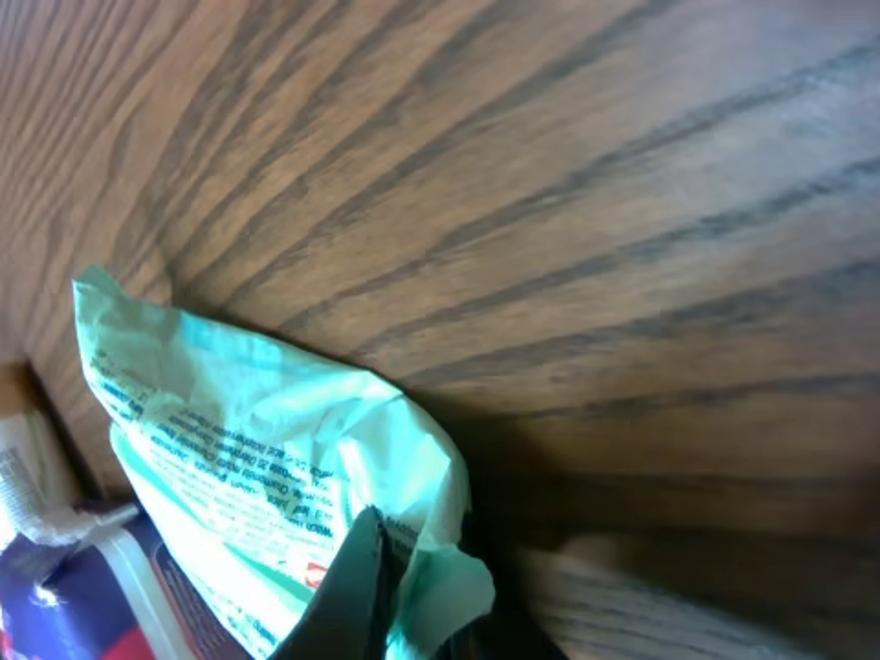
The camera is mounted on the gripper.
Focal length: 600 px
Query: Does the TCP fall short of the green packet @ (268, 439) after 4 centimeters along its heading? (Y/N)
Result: N.
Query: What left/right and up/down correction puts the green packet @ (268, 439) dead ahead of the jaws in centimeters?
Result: 2.8 centimeters to the left, 0.7 centimeters up.
